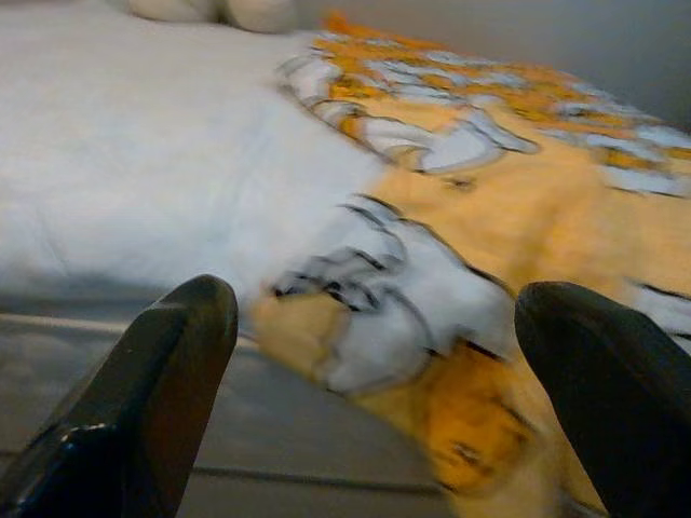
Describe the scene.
A bed with a pale sheet is seen from its side, with a crumpled cartoon-print blanket lying across part of it. Two dark gripper fingers reach in from the lower left and right. The picture is somewhat blurry, and some light rounded objects are partly visible at the top.
Is the yellow blanket at <431, 325> in excess of 7 inches from the lens? Answer yes or no.
Yes
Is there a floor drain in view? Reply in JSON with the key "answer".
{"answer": "no"}
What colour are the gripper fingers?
The gripper fingers are black.
